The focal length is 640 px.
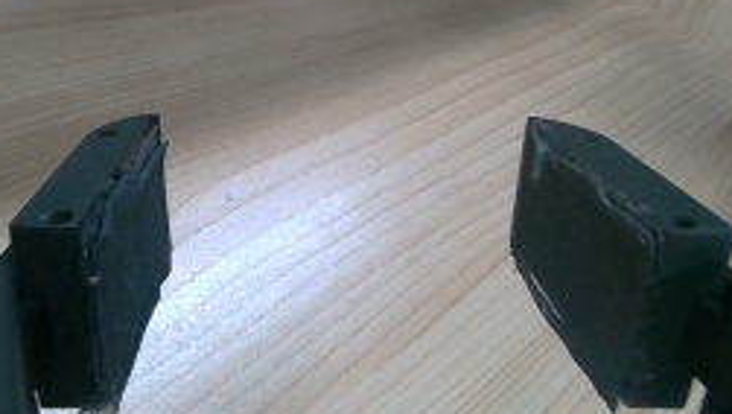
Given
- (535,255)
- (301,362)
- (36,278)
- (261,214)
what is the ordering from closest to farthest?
(36,278) < (535,255) < (301,362) < (261,214)

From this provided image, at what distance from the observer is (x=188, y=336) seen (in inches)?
6.67

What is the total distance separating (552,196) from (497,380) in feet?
0.383

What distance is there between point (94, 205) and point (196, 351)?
0.331 feet

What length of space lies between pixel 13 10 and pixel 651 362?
218 millimetres

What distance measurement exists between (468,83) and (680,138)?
0.119 m

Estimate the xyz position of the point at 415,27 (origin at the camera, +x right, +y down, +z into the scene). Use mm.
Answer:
(22, -83, 293)

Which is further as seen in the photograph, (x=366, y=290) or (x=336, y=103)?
(x=336, y=103)

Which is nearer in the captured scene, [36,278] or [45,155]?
[36,278]

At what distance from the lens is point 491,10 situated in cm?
32.8

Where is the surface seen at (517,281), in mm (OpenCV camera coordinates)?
(52, 25, 229)

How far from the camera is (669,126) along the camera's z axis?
1.076ft

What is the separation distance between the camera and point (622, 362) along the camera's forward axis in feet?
0.285

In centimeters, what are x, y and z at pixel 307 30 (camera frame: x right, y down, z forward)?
(-2.5, -7.4, 26.1)

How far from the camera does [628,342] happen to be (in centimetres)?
8.5

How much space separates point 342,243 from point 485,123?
0.323ft

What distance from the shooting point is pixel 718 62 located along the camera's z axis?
393mm

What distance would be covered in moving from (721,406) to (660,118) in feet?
0.924

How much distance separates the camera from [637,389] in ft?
0.284

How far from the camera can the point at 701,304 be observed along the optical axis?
0.266ft

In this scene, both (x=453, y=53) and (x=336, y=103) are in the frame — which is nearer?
(x=336, y=103)

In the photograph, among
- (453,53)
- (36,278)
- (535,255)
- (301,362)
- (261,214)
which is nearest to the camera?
(36,278)

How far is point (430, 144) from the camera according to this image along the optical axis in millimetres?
251
